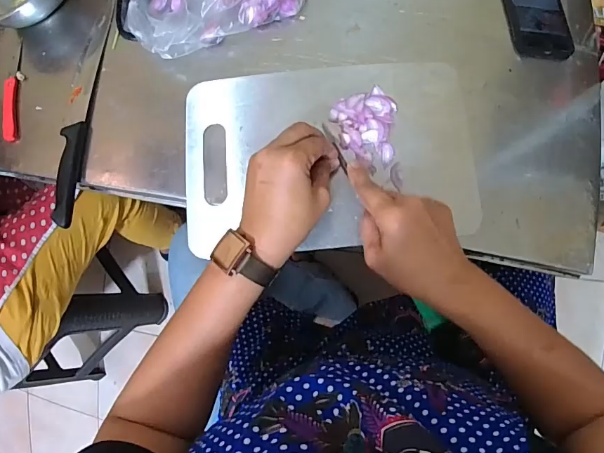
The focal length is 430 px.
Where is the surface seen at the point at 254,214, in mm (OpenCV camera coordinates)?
(-38, -10, 348)

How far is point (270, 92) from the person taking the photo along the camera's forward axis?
440 mm

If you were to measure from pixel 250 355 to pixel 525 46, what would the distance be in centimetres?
50.8

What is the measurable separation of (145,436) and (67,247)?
17.02 inches

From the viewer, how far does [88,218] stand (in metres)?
0.67

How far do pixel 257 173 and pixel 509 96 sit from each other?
0.29 m

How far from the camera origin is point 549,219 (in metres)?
0.40

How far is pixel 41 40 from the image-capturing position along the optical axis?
0.49 metres

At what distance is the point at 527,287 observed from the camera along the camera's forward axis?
56.5cm

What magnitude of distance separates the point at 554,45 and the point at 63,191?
23.06 inches

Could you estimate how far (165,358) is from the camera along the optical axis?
1.101 feet

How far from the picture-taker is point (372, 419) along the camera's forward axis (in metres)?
0.24

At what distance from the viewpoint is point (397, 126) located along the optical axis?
1.389ft

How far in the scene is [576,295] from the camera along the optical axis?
3.471 feet

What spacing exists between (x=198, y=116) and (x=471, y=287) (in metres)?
0.32

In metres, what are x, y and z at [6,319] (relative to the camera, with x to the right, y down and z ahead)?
(-0.482, 0.142, 0.566)

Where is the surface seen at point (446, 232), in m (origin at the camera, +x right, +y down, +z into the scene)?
(0.118, 0.004, 0.339)
